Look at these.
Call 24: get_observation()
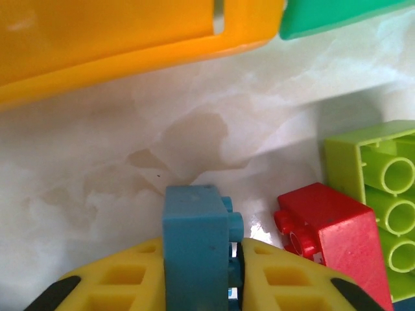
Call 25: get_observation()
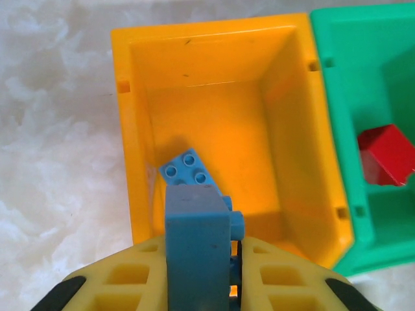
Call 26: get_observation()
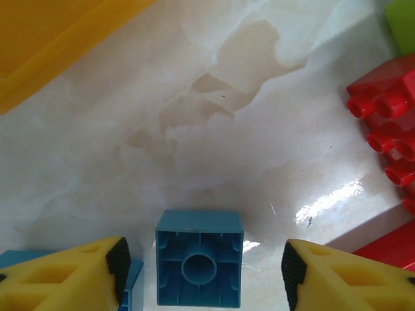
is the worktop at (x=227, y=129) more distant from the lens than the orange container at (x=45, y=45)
yes

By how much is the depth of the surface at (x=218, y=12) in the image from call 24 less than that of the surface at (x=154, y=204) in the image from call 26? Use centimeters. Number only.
5.4

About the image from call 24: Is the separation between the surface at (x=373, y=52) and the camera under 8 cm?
no

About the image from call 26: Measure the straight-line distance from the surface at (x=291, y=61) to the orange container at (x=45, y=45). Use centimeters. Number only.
8.6

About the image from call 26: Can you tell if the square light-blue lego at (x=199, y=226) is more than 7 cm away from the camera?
yes

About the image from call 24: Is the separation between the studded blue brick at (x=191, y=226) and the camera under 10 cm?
yes

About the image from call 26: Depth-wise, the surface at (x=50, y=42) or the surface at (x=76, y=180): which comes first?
surface at (x=50, y=42)

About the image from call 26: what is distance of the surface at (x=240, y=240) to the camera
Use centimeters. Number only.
9.4

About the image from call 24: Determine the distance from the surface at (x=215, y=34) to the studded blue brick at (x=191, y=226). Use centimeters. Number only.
5.0

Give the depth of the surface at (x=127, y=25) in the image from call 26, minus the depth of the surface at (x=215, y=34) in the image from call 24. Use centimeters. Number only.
3.9

